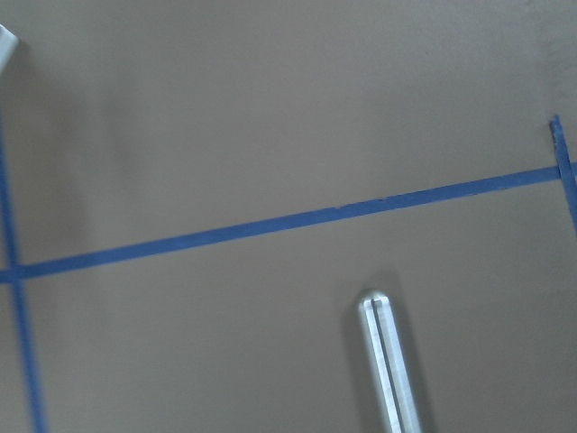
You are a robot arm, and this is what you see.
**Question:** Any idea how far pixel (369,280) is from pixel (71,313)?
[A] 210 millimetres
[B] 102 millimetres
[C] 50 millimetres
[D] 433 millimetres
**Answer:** [A] 210 millimetres

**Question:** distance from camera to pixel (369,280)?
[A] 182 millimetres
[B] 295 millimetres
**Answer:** [B] 295 millimetres

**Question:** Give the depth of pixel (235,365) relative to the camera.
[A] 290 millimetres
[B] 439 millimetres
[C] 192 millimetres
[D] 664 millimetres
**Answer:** [A] 290 millimetres

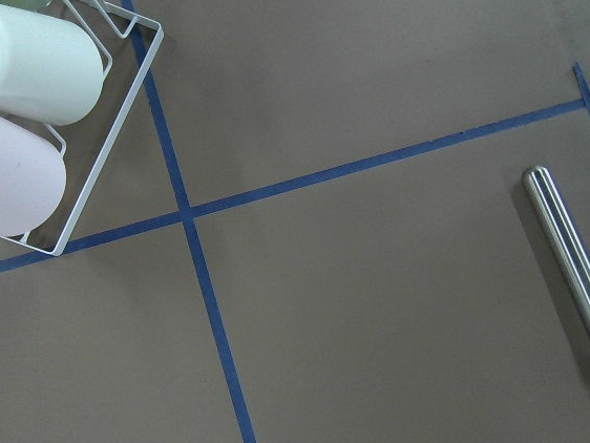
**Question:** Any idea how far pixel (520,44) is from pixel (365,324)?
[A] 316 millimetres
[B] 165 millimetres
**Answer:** [A] 316 millimetres

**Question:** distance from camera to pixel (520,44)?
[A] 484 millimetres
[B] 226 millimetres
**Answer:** [A] 484 millimetres

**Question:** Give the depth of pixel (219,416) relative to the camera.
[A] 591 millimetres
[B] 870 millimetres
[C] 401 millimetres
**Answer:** [C] 401 millimetres

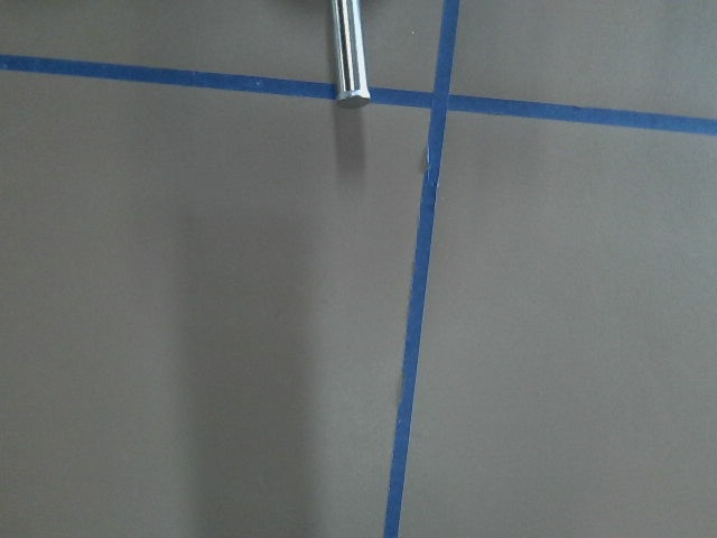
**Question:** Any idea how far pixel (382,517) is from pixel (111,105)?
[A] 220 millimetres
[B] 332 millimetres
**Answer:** [B] 332 millimetres

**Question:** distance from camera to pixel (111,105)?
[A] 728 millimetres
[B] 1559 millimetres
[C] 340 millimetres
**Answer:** [C] 340 millimetres

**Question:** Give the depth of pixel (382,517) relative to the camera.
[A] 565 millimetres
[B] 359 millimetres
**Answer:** [B] 359 millimetres

